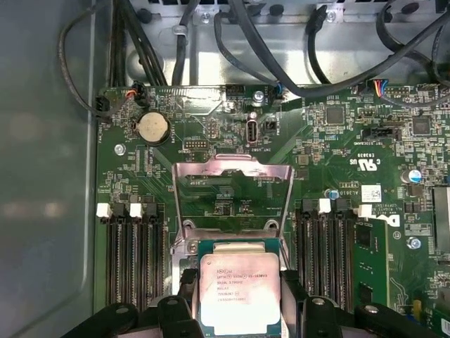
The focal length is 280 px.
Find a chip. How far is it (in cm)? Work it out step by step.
Location: (335, 113)
Edges: (326, 115), (344, 115)
Apparent size = 344 - 326 = 18 px
True size ≈ 1.2 cm
Distance = focal length · true size / apparent size = 280 · 1.2 / 18 = 18.7 cm
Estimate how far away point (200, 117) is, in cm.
19.1
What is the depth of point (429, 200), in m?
0.18
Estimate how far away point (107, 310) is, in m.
0.10
